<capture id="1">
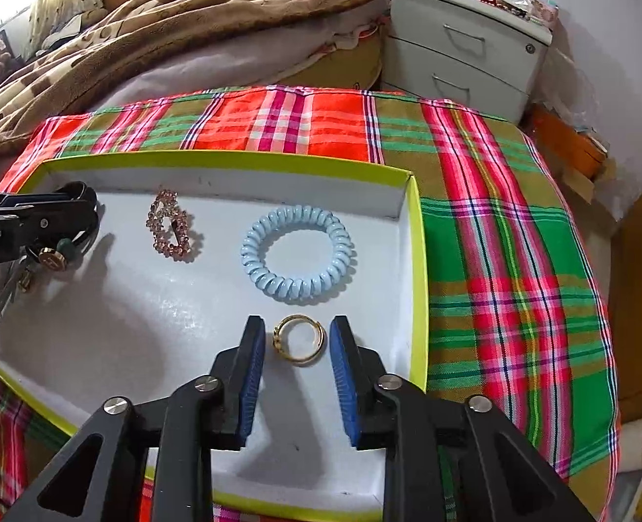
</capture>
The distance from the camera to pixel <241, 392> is 7.6cm.
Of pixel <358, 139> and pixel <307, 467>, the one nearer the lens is pixel <307, 467>.
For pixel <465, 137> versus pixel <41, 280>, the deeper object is pixel <465, 137>.
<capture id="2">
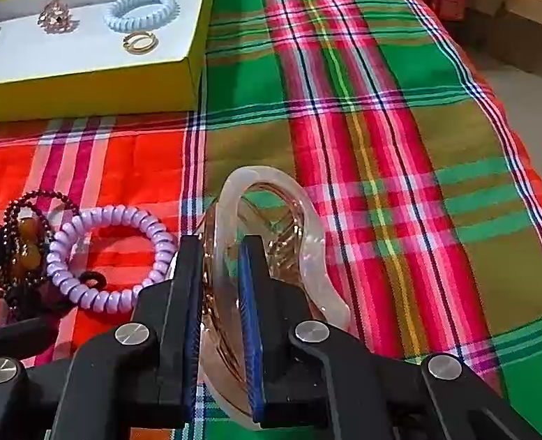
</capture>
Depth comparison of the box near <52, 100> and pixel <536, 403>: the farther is the box near <52, 100>.
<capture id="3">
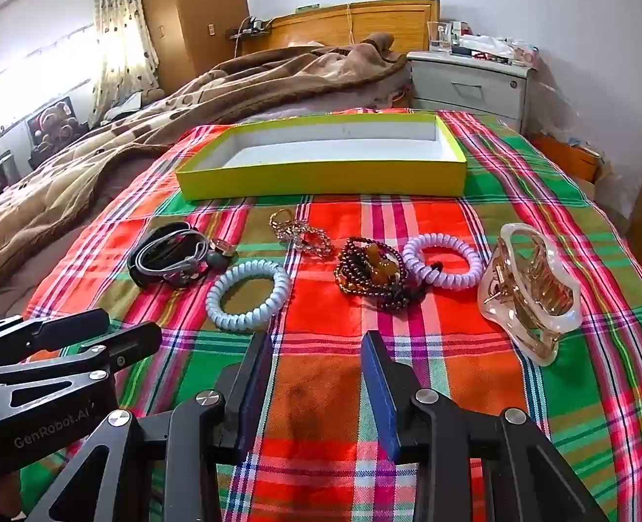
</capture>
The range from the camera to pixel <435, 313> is 15.9cm.
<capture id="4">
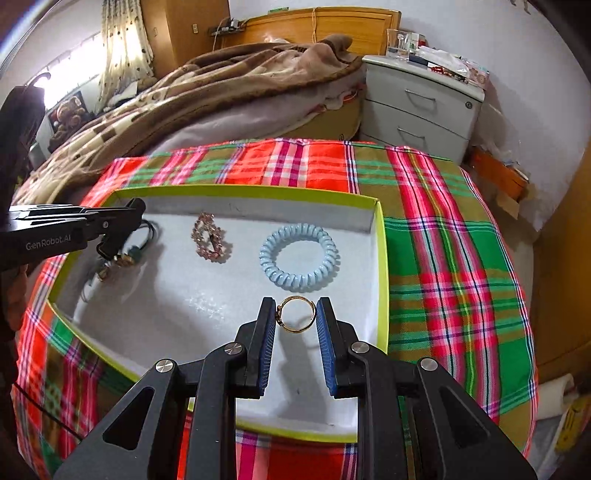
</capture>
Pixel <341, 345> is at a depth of 8.1cm.
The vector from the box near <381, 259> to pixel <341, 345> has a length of 6.9cm.
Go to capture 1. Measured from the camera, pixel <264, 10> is 42.2cm away.
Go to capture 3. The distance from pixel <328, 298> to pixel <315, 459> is 9.3cm.
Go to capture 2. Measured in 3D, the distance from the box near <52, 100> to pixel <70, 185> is 5.5cm.
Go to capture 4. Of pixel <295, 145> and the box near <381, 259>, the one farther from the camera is pixel <295, 145>.
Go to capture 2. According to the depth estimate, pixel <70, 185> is 19.7cm from the camera.
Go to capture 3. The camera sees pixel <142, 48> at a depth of 172.5cm.
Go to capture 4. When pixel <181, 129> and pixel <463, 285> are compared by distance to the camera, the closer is pixel <463, 285>.
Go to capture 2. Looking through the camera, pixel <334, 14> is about 26.6cm away.
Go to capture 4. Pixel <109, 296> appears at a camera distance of 15.0cm.
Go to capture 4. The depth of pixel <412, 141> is 62.6cm.
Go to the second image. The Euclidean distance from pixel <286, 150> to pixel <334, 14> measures 12.6cm.
